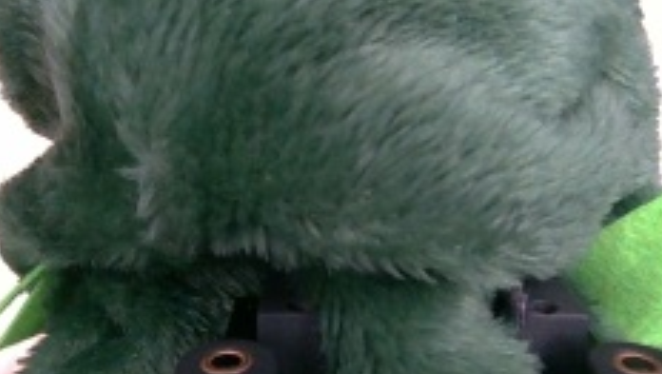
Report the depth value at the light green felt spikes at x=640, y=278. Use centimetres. 9.2
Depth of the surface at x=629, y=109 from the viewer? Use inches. 3.4
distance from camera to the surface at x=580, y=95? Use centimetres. 7.9
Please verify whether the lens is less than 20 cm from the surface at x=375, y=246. Yep
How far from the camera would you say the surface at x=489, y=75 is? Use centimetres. 7.3
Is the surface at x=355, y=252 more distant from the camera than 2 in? Yep
